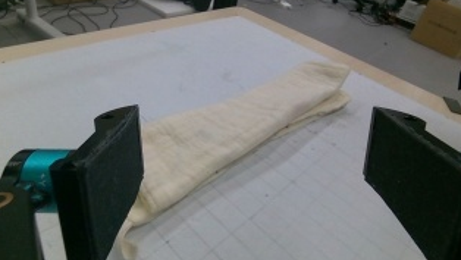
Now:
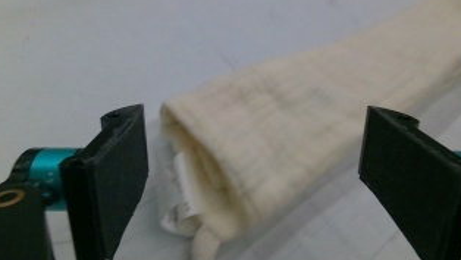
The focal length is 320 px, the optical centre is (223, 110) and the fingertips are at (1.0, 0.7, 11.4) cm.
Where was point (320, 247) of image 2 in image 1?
[202, 226]
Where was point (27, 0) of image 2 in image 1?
out of view
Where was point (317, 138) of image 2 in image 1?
[199, 159]
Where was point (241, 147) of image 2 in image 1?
[147, 166]
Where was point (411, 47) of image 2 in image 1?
[268, 101]
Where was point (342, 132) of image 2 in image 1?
[215, 154]
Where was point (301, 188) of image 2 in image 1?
[186, 189]
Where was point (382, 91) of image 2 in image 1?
[243, 129]
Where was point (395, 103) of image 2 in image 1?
[251, 135]
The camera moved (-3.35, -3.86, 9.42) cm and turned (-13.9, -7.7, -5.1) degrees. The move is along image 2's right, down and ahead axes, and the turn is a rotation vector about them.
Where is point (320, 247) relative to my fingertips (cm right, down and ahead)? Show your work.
Same point in image 1: (202, 226)
Lens distortion: small
Corrected for the turn = (202, 226) rotated by (13.9, 7.7, 5.1) degrees = (239, 143)
Shift in y = 143 - 247 = -104 px
Pixels from centre = 143 - 110 = 33 px
Depth = (focal length × move down - pixels from centre × move ahead) / shift = (320 × (-3.86) - 33 × 9.42) / (-104) = (-1235.2 - 310.86) / (-104) = -1546.06 / (-104) = 14.9 cm
Right of the camera = (x - centre x) × depth / focal length = (320 - 223) × 14.9 / 320 = 4.5 cm
Down from the camera = (y - centre y) × depth / focal length = (247 - 110) × 14.9 / 320 = 6.4 cm
Offset = (right, down, depth) - fingertips = (4.5, 6.4, 14.9) - (1.0, 0.7, 11.4) = (3.5, 5.7, 3.5) cm
Between the fingers? no
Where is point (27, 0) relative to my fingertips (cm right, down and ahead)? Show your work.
Same point in image 1: out of view, so can't triangulate
Depth by eye ≈ 23.1 cm
Right of the camera ≈ -14.3 cm
Down from the camera ≈ -8.0 cm
Offset = (right, down, depth) - fingertips = (-14.3, -8.0, 23.1) - (1.0, 0.7, 11.4) = (-15.3, -8.7, 11.7) cm
Between the fingers? no
